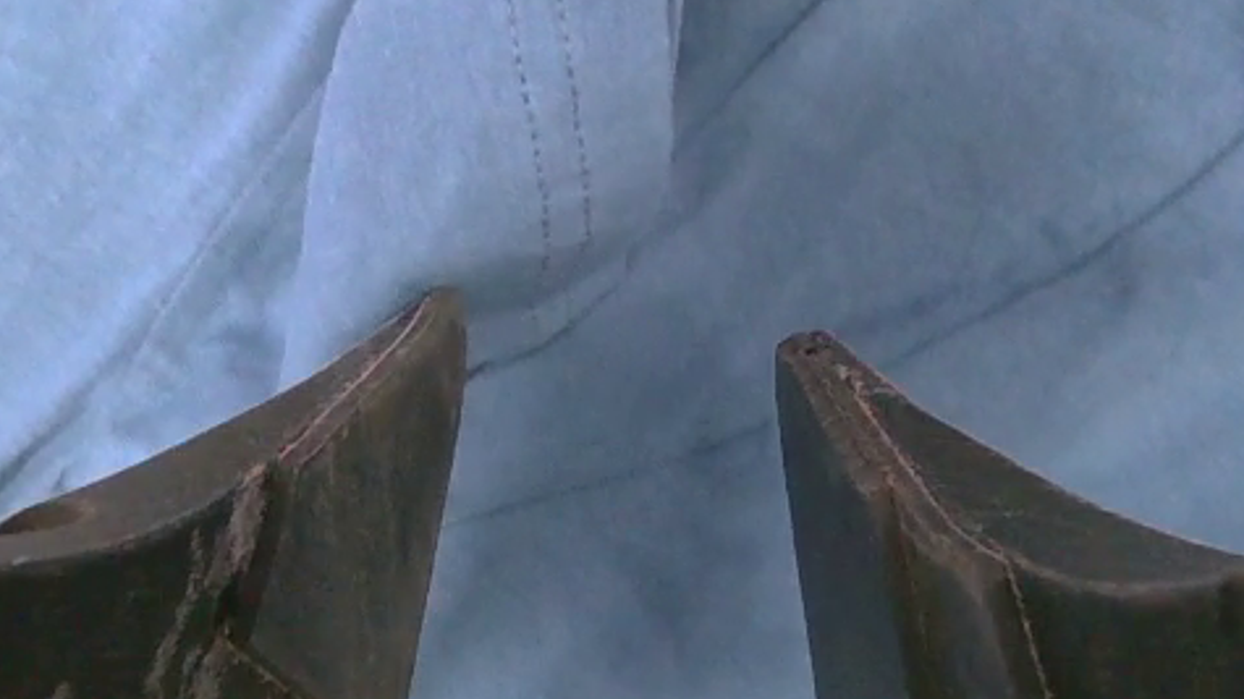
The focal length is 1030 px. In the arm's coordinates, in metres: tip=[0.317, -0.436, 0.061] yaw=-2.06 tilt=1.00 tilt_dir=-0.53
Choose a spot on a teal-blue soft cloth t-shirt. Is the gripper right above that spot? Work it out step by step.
Teal-blue soft cloth t-shirt: pixel (857, 58)
Going straight down, the gripper lands at: (606, 355)
Gap right in the image ≈ 0.045 m
Gap up in the image ≈ 0.053 m
Image right, in the arm's axes = (cos(yaw), sin(yaw)) = (cos(-2.06), sin(-2.06)) = (-0.470, -0.883)
Image up, in the arm's axes = (-sin(yaw), cos(yaw)) = (0.883, -0.470)
Move = gap right · image right + gap up · image up = 0.045 · (-0.470, -0.883) + 0.053 · (0.883, -0.470) = (0.026, -0.065) m
Goal = tip + move = (0.317, -0.436) + (0.026, -0.065) = (0.343, -0.501) m
Distance to move = √(0.026² + (-0.065)²) = 0.070 m
Lined up (within 0.02 m)? 0.070 ≥ 0.02, so no
